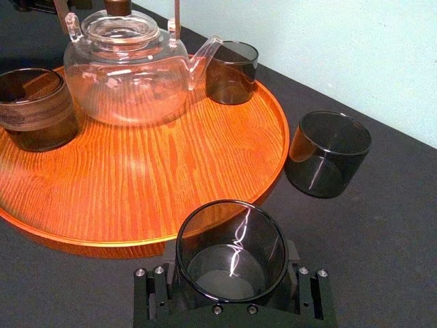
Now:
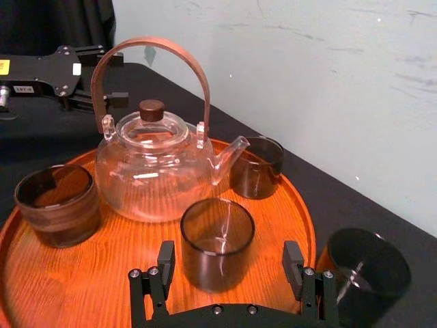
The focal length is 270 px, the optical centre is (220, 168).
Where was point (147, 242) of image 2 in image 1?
[127, 144]
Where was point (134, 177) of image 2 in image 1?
[108, 75]
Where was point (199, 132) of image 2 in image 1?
[170, 28]
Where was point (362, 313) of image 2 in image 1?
[330, 179]
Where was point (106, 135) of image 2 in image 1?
[72, 37]
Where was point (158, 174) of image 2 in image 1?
[132, 73]
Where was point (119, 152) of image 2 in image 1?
[89, 52]
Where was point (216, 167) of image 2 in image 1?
[191, 70]
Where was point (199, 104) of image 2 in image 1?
hidden
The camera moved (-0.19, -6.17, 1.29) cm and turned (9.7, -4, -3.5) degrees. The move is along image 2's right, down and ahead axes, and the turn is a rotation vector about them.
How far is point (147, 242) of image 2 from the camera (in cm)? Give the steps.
In image 1: (127, 144)
Lens distortion: small
With the camera's turn undone = (127, 144) rotated by (-9.7, 4, 3.5) degrees = (148, 185)
Shift in y = 185 - 242 = -57 px
Pixels from centre = 185 - 168 = 17 px
Depth = (focal length × move down - pixels from centre × move ahead) / shift = (270 × (-6.17) - 17 × 1.29) / (-57) = (-1665.9 - 21.93) / (-57) = -1687.83 / (-57) = 29.6 cm
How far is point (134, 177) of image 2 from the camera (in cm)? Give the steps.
In image 1: (108, 75)
Lens distortion: small
With the camera's turn undone = (108, 75) rotated by (-9.7, 4, 3.5) degrees = (138, 120)
Shift in y = 120 - 177 = -57 px
Pixels from centre = 120 - 168 = -48 px
Depth = (focal length × move down - pixels from centre × move ahead) / shift = (270 × (-6.17) - (-48) × 1.29) / (-57) = (-1665.9 - (-61.92)) / (-57) = -1603.98 / (-57) = 28.1 cm
